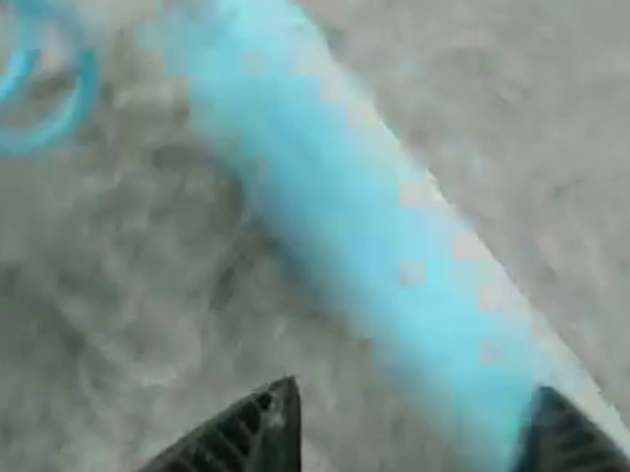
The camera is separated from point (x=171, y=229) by 240 mm.
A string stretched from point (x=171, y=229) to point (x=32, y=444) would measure 75 mm.
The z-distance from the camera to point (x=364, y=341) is 247 mm.
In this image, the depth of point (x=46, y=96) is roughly 241 mm.
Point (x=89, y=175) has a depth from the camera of 237 mm.
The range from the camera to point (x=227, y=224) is 245 mm.
